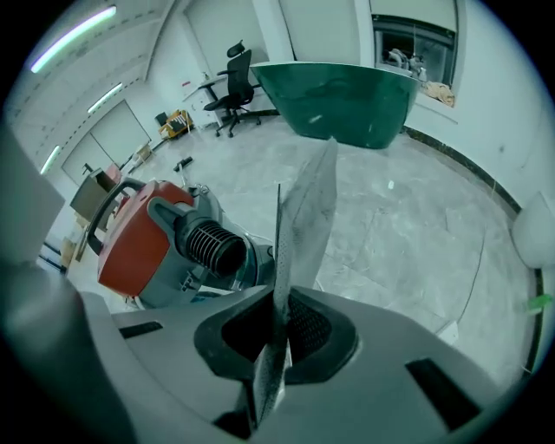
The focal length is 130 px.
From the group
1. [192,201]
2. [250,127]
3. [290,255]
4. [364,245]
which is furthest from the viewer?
[250,127]

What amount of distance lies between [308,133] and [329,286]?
1.074m

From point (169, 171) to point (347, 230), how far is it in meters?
2.091

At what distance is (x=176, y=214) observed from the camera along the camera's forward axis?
0.462 ft

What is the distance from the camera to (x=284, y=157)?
867 mm

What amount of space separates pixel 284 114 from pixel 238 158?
53.5 centimetres

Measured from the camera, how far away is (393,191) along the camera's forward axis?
1.763ft

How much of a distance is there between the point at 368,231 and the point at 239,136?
157.0 centimetres

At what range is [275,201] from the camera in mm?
659

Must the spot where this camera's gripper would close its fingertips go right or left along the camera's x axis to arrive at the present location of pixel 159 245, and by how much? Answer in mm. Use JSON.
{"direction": "left", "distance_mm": 144}

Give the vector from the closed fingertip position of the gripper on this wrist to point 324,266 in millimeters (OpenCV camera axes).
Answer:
(173, 104, 337)

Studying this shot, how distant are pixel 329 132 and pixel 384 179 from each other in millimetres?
517

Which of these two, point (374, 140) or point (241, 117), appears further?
point (241, 117)

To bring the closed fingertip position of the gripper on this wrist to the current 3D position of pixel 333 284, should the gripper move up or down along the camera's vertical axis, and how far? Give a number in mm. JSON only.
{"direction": "down", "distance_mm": 156}

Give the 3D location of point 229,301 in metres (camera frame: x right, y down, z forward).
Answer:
(-0.030, 0.048, 0.070)

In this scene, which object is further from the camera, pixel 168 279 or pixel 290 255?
pixel 168 279

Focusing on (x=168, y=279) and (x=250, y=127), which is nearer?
(x=168, y=279)

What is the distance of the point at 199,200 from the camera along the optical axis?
0.219 meters

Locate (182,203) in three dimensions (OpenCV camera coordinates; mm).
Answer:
(-146, -30, 174)

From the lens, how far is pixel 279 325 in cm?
8.2

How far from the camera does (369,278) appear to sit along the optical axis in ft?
1.253

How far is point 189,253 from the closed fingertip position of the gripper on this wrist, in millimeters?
97

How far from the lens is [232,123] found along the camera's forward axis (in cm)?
138.8

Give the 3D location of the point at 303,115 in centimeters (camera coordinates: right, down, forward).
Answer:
(18.1, -78.4, 79.6)

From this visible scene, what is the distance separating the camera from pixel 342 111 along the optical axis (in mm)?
617

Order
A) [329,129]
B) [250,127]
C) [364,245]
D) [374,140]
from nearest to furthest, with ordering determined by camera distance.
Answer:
1. [364,245]
2. [374,140]
3. [329,129]
4. [250,127]

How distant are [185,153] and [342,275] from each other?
2427mm
